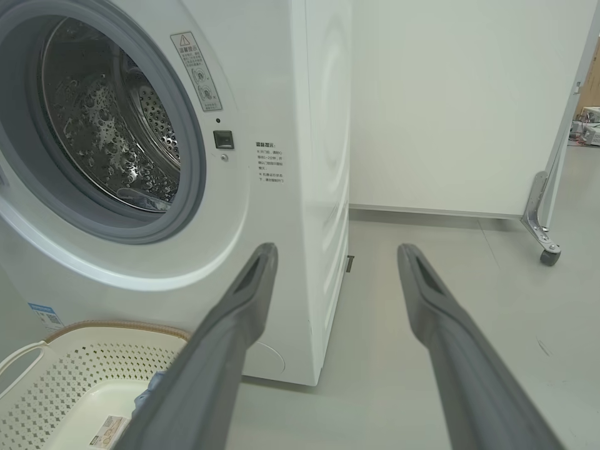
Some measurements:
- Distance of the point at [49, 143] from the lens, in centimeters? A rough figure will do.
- Its depth is about 51 centimeters.
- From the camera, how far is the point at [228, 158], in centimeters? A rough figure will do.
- Its depth is about 37 centimeters.
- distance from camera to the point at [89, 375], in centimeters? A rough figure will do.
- Somewhere near 56 centimeters.
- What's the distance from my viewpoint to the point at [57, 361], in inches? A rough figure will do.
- About 21 inches.
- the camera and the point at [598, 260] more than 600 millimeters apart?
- yes
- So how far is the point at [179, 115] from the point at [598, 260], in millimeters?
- Close to 1119 millimeters.
